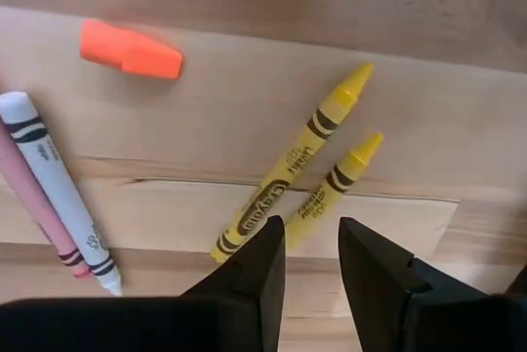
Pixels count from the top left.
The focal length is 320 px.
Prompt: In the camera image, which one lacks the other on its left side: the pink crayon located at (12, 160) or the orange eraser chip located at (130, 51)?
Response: the pink crayon

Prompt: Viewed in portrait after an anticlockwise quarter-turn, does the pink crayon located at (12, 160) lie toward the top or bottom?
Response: bottom

